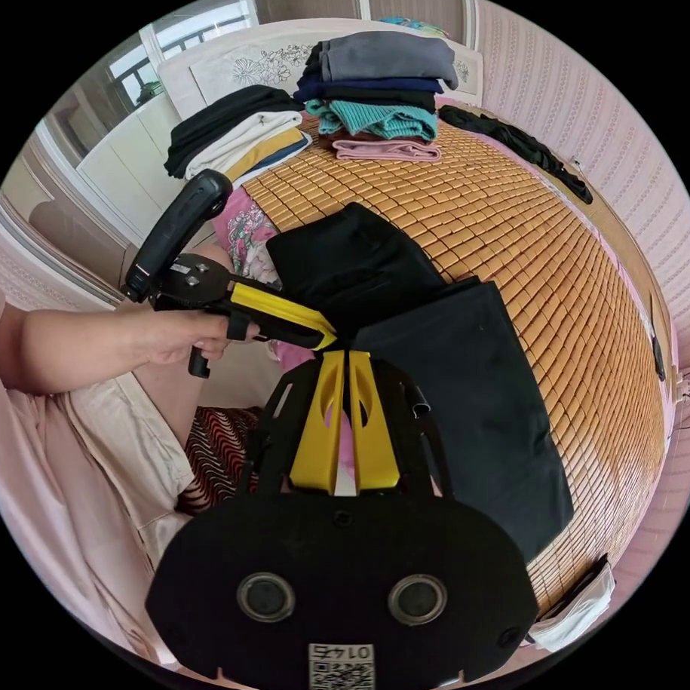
[request] Work out how far the surface at (x=447, y=257) is from the camera's viewpoint. Reply in plain English.
[reply] Estimated at 299 mm.
[request] Which lies at a shorter distance from the camera: the surface at (x=439, y=246) or the surface at (x=374, y=443)? Reply in plain English.
[reply] The surface at (x=374, y=443), by the look of it.
[request] What depth does the camera see the surface at (x=506, y=461) at? Reply in plain English.
[reply] The surface at (x=506, y=461) sits about 205 mm away.
[request] Distance of the surface at (x=433, y=335) from the lens? Reply in plain English.
[reply] Around 247 mm.
[request] How much distance separates the camera from the surface at (x=348, y=290)? Reply in plain English.
[reply] Around 269 mm.
[request] The surface at (x=507, y=237) is how far from the camera? Reply in plain English.
[reply] That's 319 mm.
[request] Give an estimate of the distance between the surface at (x=439, y=246) and the surface at (x=348, y=290). Reply in plain English.
[reply] The distance is about 177 mm.
